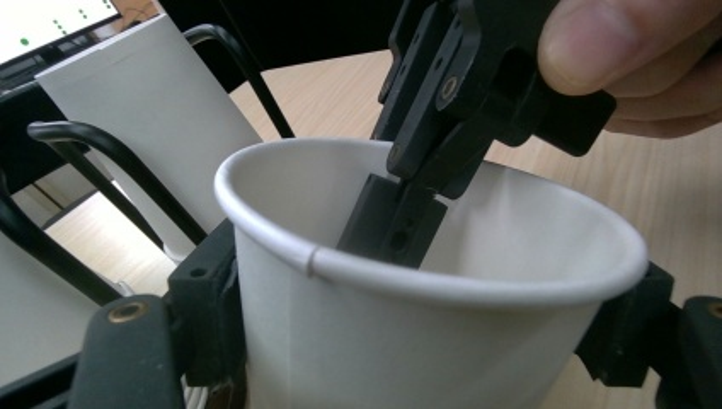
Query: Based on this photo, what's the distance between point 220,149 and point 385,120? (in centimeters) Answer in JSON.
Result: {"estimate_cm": 7.6}
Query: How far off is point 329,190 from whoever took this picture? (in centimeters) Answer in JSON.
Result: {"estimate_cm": 10.0}
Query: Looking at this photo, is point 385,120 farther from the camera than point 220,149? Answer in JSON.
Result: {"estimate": false}
